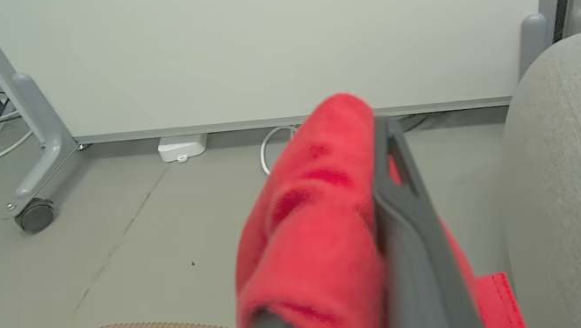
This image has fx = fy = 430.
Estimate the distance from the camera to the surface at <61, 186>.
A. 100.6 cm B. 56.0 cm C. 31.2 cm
A
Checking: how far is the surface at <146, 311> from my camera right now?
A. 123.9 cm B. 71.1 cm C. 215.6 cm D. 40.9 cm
B
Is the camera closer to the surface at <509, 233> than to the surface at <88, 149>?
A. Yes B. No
A
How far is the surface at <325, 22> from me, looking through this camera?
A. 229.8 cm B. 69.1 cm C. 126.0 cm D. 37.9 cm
B
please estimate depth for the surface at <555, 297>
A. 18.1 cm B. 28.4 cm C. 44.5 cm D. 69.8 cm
B
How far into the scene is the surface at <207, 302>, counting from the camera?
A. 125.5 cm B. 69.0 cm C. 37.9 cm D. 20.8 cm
B
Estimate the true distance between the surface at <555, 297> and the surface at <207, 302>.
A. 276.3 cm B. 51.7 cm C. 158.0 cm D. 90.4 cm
B
